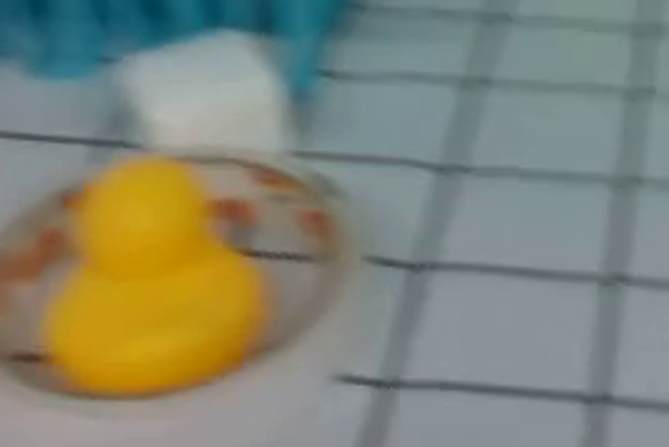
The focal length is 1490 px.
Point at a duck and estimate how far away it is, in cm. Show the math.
Position in the image: (159, 309)
Opposite edges: (78, 199), (198, 383)
Span in pixels = sqrt((198 - 78)^2 + (383 - 199)^2) = 220 px
True span: about 4.8 cm
Depth = focal length * true span / span in pixels = 1490 * 4.8 / 220 = 32.5 cm
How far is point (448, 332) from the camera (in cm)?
34.3
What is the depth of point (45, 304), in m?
0.338
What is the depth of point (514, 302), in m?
0.351
